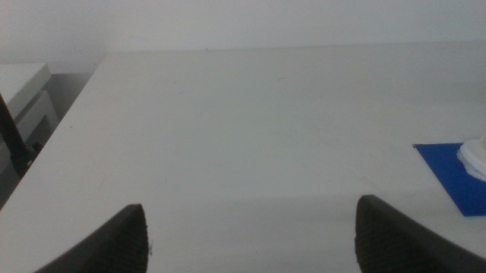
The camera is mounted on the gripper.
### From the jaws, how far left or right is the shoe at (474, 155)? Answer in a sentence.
The sideways correction needed to align the end effector with the shoe at (474, 155) is 21.8 centimetres to the right.

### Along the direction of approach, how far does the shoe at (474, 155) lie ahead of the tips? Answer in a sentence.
Only counting the approach direction, the shoe at (474, 155) is forward of the fingertip plane by 19.9 centimetres.

